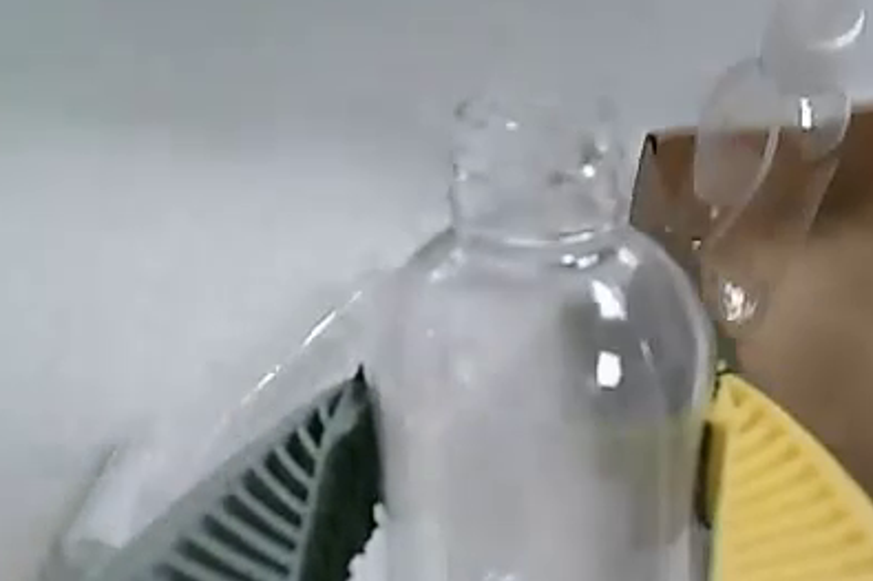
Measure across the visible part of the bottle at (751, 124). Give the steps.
Real size ~ 4.0 cm
Endpoints: (703, 110), (839, 150)
Size in the image = sqrt((839 - 703)**2 + (150 - 110)**2) = 142 px
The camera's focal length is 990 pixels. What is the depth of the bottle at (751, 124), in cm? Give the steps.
Depth = focal length * real size / size in the image = 990 * 4.0 / 142 = 27.9 cm
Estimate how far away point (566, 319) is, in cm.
12.0
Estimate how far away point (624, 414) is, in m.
0.119
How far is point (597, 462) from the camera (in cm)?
12.0
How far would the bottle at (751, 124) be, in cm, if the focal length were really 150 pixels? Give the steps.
Depth = focal length * real size / size in the image = 150 * 4.0 / 142 = 4.2 cm
